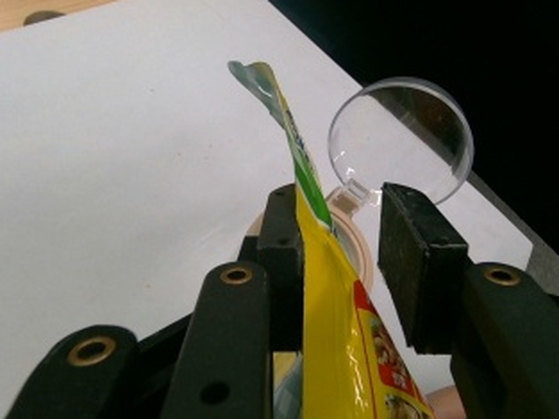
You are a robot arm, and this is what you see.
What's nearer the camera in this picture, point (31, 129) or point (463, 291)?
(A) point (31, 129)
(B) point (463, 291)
(B)
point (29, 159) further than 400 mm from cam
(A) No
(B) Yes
(A)
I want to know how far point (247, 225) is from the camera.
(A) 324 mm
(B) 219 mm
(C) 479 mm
(A)
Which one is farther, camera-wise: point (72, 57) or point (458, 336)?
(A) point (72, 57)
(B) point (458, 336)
(A)
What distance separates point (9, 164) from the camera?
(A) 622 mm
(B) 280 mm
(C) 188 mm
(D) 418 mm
(B)
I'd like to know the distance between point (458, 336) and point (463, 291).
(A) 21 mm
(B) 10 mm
(B)
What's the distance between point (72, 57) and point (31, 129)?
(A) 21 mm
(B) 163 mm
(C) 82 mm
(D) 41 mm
(C)
